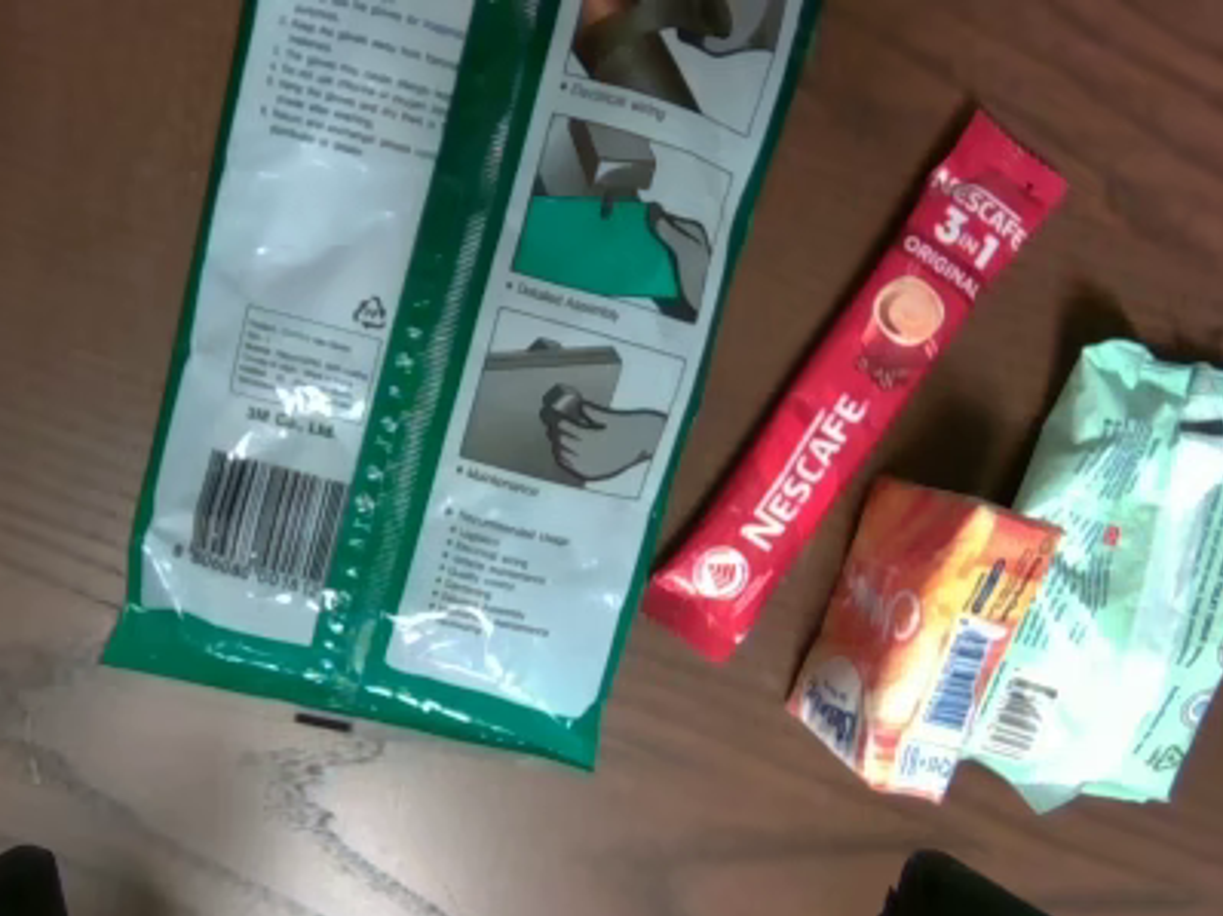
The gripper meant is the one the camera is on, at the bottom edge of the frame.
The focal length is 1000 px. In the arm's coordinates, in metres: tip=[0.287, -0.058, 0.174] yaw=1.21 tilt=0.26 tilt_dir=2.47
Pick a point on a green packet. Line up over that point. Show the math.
Green packet: at (1178, 476)
Spot straight below the gripper: (412, 550)
Offset right in the image ≈ 0.203 m
Offset up in the image ≈ 0.020 m
Image right, in the arm's axes = (cos(yaw), sin(yaw)) = (cos(1.21), sin(1.21)) = (0.353, 0.936)
Image up, in the arm's axes = (-sin(yaw), cos(yaw)) = (-0.936, 0.353)
Move = offset right · image right + offset up · image up = 0.203 · (0.353, 0.936) + 0.020 · (-0.936, 0.353) = (0.053, 0.197) m
Goal = tip + move = (0.287, -0.058) + (0.053, 0.197) = (0.340, 0.139) m
Distance to move = √(0.053² + 0.197²) = 0.204 m
Already lined up (within 0.02 m)? 0.204 ≥ 0.02, so no
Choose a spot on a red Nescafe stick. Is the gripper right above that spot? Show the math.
Red Nescafe stick: at (994, 194)
Spot straight below the gripper: (412, 550)
Offset right in the image ≈ 0.151 m
Offset up in the image ≈ 0.092 m
Image right, in the arm's axes = (cos(yaw), sin(yaw)) = (cos(1.21), sin(1.21)) = (0.353, 0.936)
Image up, in the arm's axes = (-sin(yaw), cos(yaw)) = (-0.936, 0.353)
Move = offset right · image right + offset up · image up = 0.151 · (0.353, 0.936) + 0.092 · (-0.936, 0.353) = (-0.033, 0.174) m
Goal = tip + move = (0.287, -0.058) + (-0.033, 0.174) = (0.254, 0.116) m
Distance to move = √((-0.033)² + 0.174²) = 0.177 m
Lined up (within 0.02 m)? 0.177 ≥ 0.02, so no
